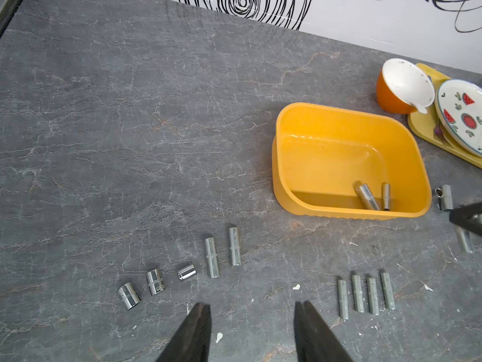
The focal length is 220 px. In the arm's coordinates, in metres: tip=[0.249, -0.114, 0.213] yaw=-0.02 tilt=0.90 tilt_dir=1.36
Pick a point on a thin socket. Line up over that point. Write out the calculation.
Thin socket: at (211, 250)
Where the gripper would land: (214, 295)
Gap right in the picture ~ -0.008 m
Gap up in the picture ~ 0.051 m
Picture right, in the arm's axes = (cos(yaw), sin(yaw)) = (cos(-0.02), sin(-0.02)) = (1.000, -0.020)
Picture up, in the arm's axes = (-sin(yaw), cos(yaw)) = (0.020, 1.000)
Move = gap right * picture right + gap up * picture up = -0.008 * (1.000, -0.020) + 0.051 * (0.020, 1.000) = (-0.007, 0.051) m
Target = tip + move = (0.249, -0.114) + (-0.007, 0.051) = (0.242, -0.063) m
Length of the move = sqrt((-0.007)**2 + 0.051**2) = 0.051 m
Already lined up (within 0.02 m)? 0.051 >= 0.02, so no
